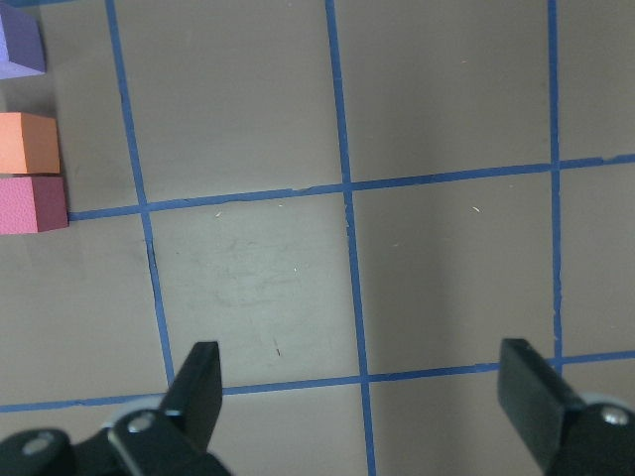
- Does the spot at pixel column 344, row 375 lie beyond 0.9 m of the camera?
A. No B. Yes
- A
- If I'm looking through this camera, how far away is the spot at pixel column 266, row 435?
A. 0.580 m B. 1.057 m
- A
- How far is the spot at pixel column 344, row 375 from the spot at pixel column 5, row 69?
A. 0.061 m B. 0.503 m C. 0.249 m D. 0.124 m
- B
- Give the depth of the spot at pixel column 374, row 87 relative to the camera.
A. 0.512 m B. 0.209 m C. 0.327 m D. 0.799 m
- A
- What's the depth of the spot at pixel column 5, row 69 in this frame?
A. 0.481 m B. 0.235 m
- A
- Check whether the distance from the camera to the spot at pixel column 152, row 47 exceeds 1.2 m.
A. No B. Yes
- A
